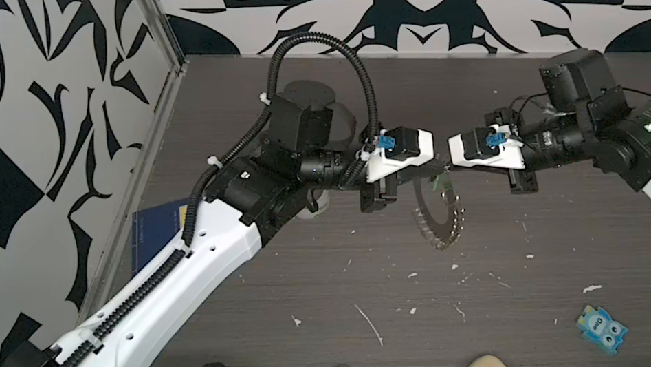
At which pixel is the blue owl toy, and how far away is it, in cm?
(597, 323), 83.3 cm
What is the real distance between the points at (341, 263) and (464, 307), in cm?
22.4
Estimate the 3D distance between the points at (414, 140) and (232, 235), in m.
0.204
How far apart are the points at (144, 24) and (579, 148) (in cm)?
98.2
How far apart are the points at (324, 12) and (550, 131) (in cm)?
72.4
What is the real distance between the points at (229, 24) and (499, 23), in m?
0.625
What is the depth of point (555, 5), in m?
1.176
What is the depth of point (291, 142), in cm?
54.4
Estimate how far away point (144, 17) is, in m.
1.146
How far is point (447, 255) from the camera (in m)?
0.927
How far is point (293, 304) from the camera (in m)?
0.872
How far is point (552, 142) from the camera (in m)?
0.580
